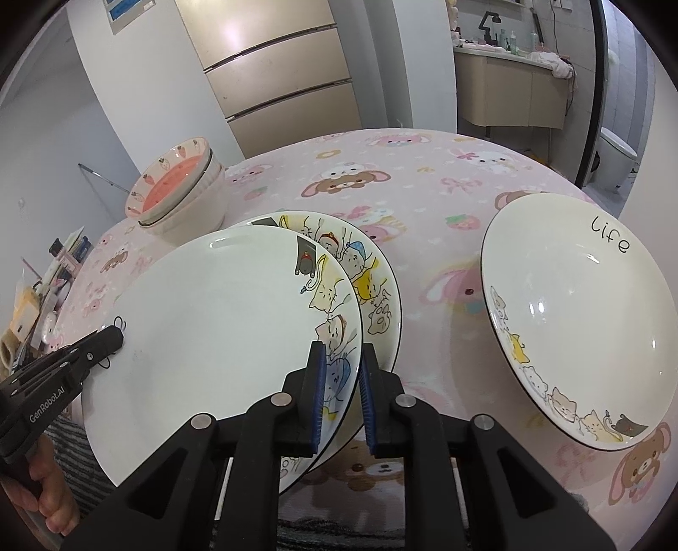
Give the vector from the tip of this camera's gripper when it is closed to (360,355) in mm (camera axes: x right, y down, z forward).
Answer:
(8, -6, -23)

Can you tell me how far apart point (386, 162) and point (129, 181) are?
3.547m

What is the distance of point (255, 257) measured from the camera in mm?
190

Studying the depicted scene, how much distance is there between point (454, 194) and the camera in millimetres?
228

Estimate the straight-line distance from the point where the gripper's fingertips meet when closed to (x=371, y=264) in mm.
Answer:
59

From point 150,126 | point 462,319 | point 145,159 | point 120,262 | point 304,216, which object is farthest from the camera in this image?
point 145,159

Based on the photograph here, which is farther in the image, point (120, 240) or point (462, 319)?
point (120, 240)

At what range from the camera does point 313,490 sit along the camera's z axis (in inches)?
4.29

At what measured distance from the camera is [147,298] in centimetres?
17.9

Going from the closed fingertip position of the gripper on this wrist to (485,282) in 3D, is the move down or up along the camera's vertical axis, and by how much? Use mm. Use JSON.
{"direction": "up", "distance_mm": 37}

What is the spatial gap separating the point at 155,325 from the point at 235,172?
0.989ft

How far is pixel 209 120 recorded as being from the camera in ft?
3.942

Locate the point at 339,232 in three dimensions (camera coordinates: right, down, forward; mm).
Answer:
(1, -36, 184)

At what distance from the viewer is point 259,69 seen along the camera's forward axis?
2.252 feet

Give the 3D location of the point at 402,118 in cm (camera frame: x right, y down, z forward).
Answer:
(32.9, -84.0, 111.2)

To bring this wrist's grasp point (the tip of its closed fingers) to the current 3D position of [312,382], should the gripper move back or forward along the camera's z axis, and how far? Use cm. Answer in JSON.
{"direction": "back", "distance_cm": 4.4}

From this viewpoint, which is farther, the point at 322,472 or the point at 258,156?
the point at 258,156

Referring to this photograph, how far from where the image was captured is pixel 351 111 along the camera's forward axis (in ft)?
2.884

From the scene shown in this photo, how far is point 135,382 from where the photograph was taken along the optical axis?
0.145m

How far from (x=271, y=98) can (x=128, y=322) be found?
0.978m

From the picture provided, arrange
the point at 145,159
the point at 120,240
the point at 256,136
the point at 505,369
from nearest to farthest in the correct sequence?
the point at 505,369, the point at 120,240, the point at 256,136, the point at 145,159

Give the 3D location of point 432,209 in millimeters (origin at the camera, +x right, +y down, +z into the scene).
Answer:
(86, -67, 220)

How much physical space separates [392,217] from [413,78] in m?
1.047

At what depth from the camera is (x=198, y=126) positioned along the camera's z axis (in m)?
1.213

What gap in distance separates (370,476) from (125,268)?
0.418m

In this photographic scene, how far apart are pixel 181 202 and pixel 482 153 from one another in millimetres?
356
